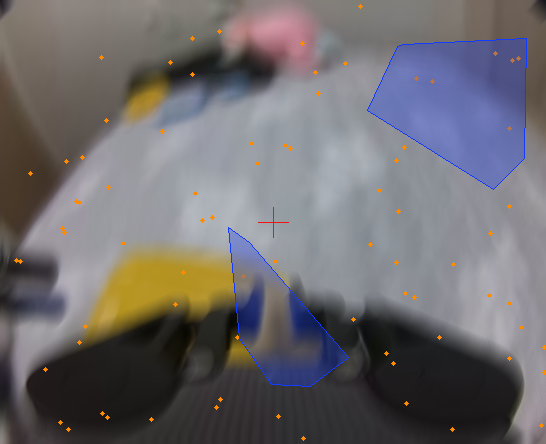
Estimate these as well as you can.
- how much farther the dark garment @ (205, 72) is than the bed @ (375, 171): 13.3 inches
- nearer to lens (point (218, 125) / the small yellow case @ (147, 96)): point (218, 125)
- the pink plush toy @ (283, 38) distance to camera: 26.8 inches
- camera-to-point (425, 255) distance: 10.1 inches
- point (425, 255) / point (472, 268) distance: 2.6 inches
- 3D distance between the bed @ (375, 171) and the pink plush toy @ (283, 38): 26.0 inches
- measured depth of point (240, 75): 25.2 inches
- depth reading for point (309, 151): 16.1 inches
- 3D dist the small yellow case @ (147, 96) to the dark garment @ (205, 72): 8.2 inches
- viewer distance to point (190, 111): 24.4 inches
